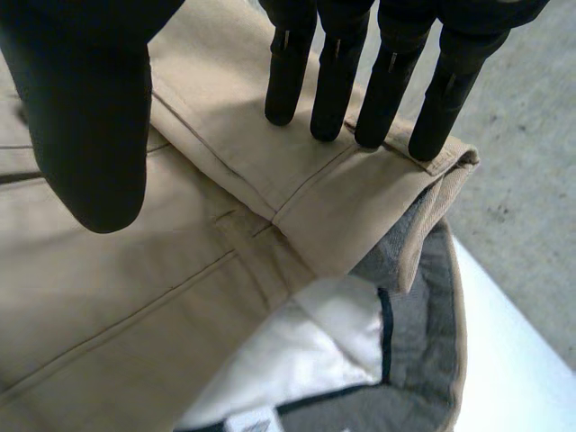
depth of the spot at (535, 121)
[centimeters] approx. 47.9 cm
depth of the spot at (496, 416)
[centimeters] approx. 26.5 cm
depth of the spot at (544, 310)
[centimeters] approx. 48.1 cm
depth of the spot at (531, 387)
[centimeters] approx. 34.4 cm
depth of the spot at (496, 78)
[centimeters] approx. 50.2 cm
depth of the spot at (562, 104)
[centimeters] approx. 45.9 cm
